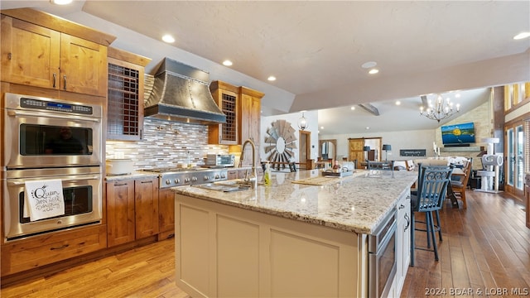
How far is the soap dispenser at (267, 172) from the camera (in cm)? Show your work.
Edge pixels: (267, 162), (267, 185)
Actual size ~ 19.2 cm
Size in the image = 185 - 162 = 23 px
Focal length ~ 230 px
Distance = focal length * actual size / size in the image = 230 * 19.2 / 23 = 192.0 cm
